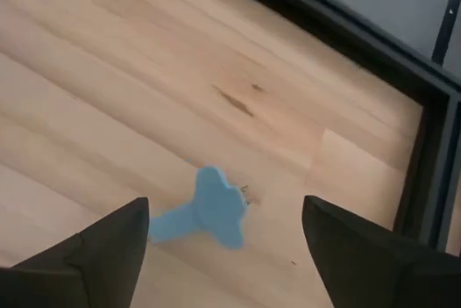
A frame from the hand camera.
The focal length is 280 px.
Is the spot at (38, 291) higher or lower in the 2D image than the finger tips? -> lower
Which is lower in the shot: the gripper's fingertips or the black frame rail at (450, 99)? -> the gripper's fingertips
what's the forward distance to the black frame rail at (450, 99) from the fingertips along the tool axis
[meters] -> 0.11 meters
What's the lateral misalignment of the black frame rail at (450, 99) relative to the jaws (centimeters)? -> 17 centimeters right
